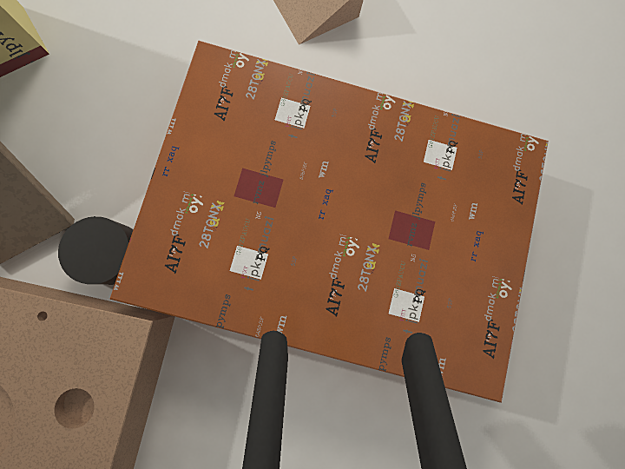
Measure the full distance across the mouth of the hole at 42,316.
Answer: 0.5 centimeters
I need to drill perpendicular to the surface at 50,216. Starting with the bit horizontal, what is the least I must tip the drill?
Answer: 47 deg
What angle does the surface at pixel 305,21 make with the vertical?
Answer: 58 deg
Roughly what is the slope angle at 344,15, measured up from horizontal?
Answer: 90 deg
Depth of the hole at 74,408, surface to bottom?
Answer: 0.8 centimeters
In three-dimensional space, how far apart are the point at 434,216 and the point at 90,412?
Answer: 20.5 centimeters
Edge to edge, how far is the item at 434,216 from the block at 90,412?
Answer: 0.5 centimeters
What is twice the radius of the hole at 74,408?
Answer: 1.9 centimeters
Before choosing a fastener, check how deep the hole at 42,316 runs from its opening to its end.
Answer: 0.4 centimeters
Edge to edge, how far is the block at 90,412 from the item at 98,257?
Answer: 0.9 centimeters
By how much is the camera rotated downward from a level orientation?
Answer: 81 deg
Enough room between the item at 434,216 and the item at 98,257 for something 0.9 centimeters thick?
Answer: no
